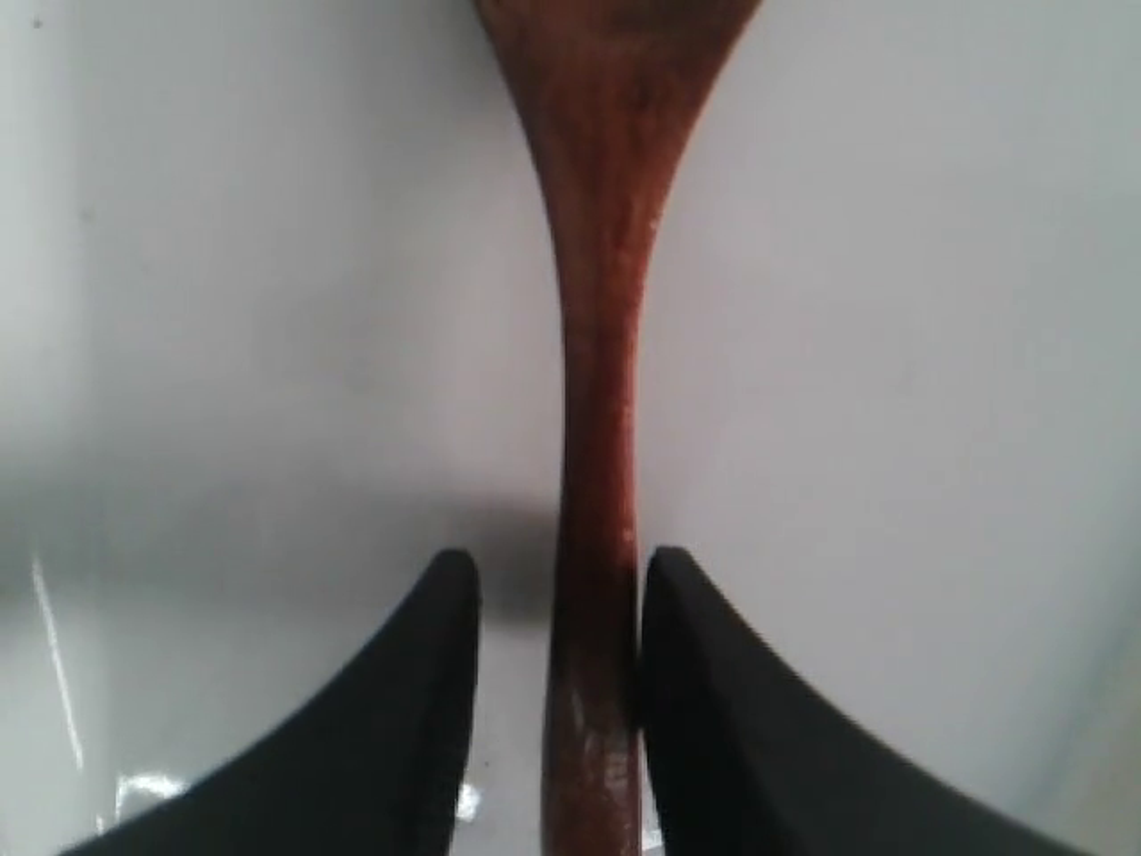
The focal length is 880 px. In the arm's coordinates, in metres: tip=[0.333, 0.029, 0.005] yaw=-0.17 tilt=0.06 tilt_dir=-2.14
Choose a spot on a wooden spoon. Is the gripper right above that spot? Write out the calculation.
Wooden spoon: at (612, 79)
Spot straight below the gripper: (564, 623)
Offset right in the picture ≈ 0.003 m
Offset up in the picture ≈ 0.070 m
Picture right, in the arm's axes = (cos(yaw), sin(yaw)) = (cos(-0.17), sin(-0.17)) = (0.986, -0.169)
Picture up, in the arm's axes = (-sin(yaw), cos(yaw)) = (0.169, 0.986)
Move = offset right × picture right + offset up × picture up = 0.003 × (0.986, -0.169) + 0.070 × (0.169, 0.986) = (0.015, 0.069) m
New position = tip + move = (0.333, 0.029) + (0.015, 0.069) = (0.348, 0.098) m
Length of the move = √(0.015² + 0.069²) = 0.071 m
Lined up (within 0.02 m)? 0.071 ≥ 0.02, so no
